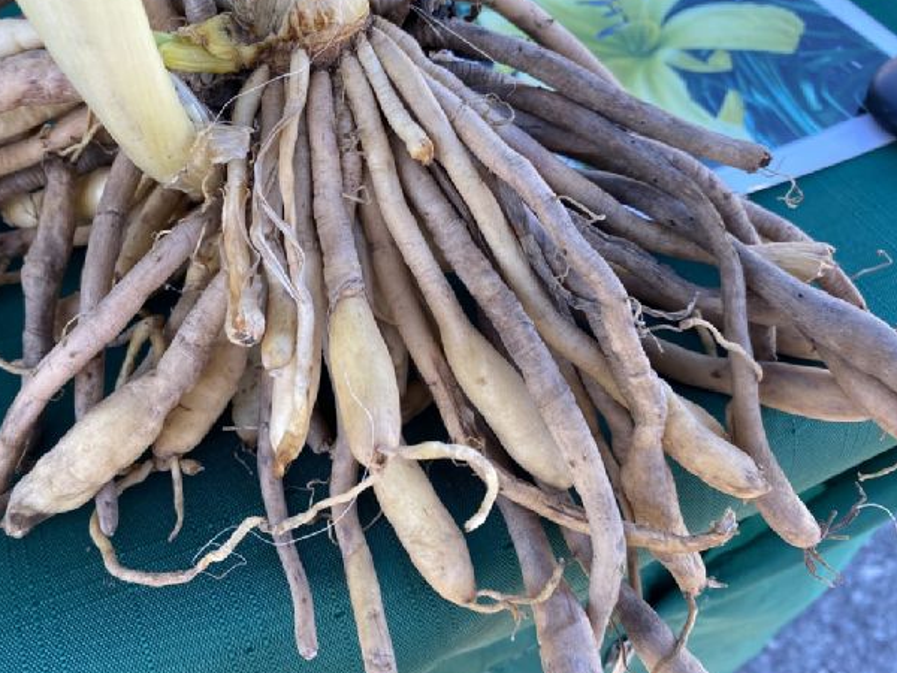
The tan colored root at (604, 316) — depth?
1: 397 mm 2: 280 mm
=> 1
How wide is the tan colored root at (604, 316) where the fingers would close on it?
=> 13 mm.
